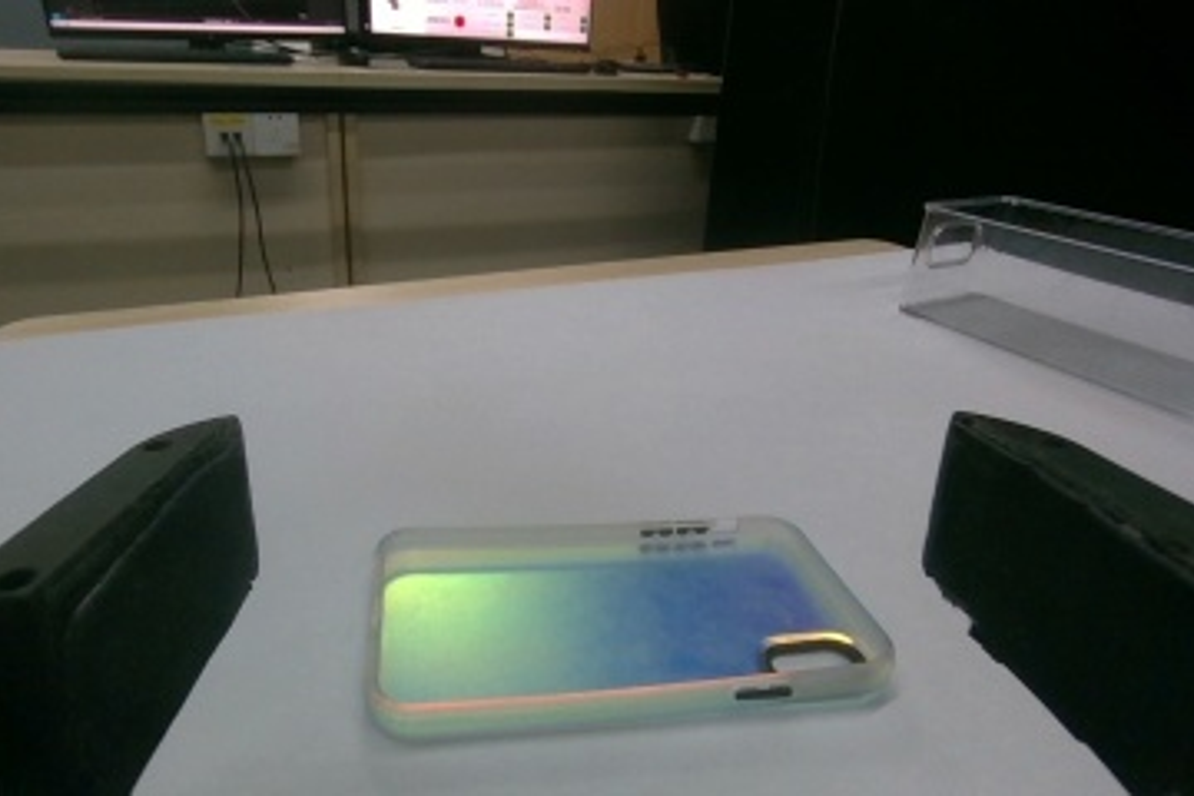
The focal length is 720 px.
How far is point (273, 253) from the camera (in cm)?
146.2
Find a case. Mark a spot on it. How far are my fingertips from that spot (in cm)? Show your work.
Where the fingertips would meet: at (579, 446), depth: about 11.4 cm
Case: at (628, 625), depth: about 22.2 cm
Ahead = object depth - fingertip depth = 22.2 - 11.4 = 10.8 cm
Right of the fingertips: about 2.4 cm
Down from the fingertips: about 6.3 cm
Straight-line distance = sqrt(ahead^2 + right^2 + down^2) = sqrt(10.8^2 + 2.4^2 + 6.3^2) = 12.7 cm
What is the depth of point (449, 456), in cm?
30.3
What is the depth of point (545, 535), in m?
0.259
